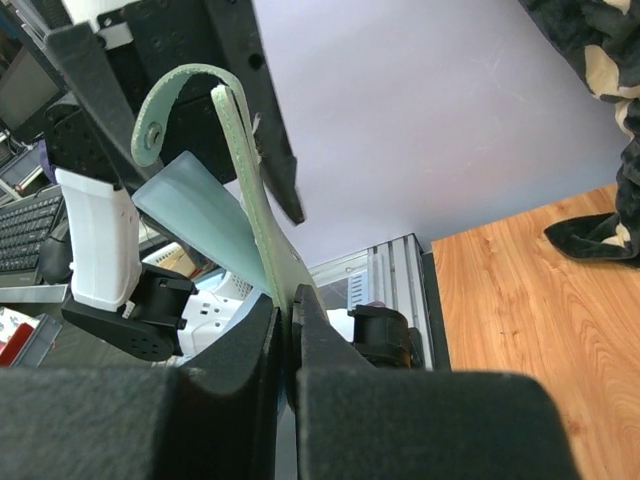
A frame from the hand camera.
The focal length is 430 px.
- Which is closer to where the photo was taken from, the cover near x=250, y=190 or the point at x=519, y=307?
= cover near x=250, y=190
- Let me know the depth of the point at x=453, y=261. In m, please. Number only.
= 0.691
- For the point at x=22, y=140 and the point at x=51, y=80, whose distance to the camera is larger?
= point at x=22, y=140
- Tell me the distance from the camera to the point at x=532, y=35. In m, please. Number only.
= 0.551
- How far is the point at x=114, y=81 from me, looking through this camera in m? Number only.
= 0.190
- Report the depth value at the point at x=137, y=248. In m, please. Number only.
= 0.422
